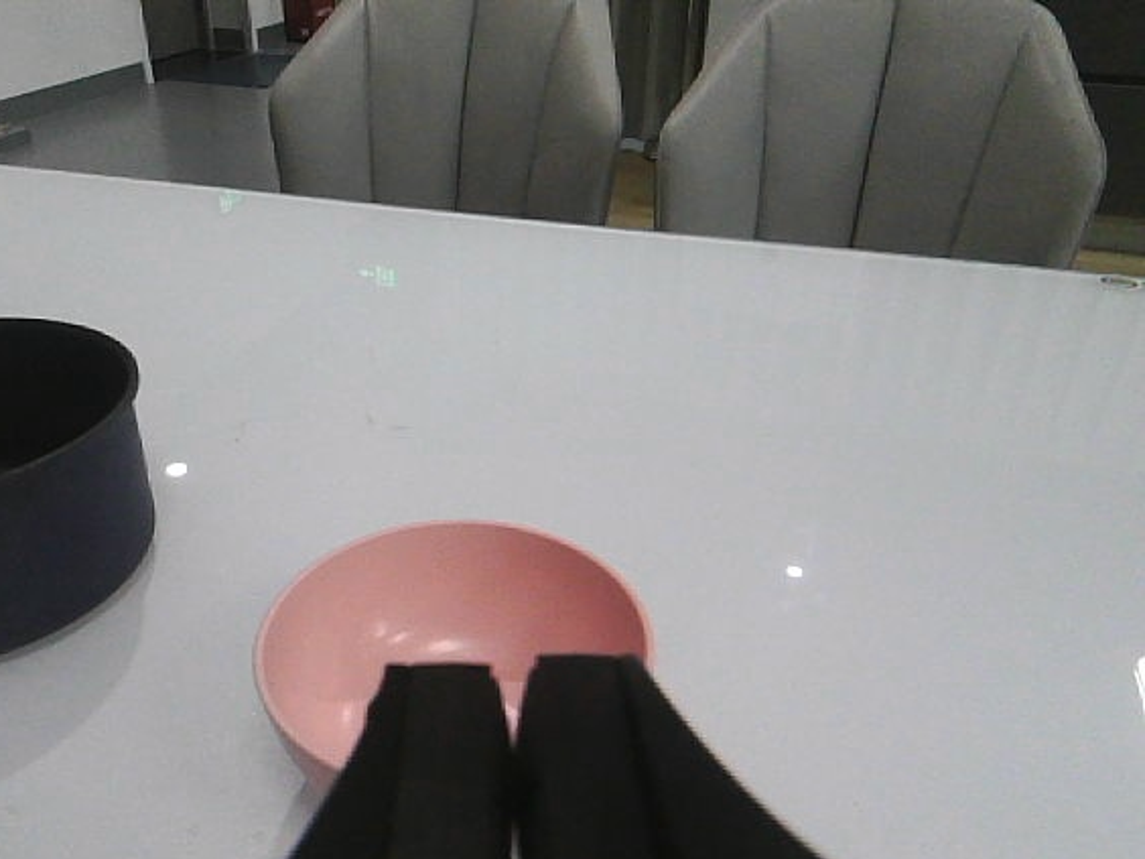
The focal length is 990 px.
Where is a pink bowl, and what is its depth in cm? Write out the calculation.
Pixel: (439, 589)
Edges: (261, 688), (615, 576)
Size in pixels = √((615 - 261)² + (688 - 576)²) = 371 px
Physical size ≈ 14.1 cm
Distance = focal length · physical size / size in pixels = 990 · 14.1 / 371 = 37.6 cm
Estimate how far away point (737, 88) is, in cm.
111.4
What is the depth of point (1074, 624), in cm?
43.4
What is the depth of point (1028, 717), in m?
0.388
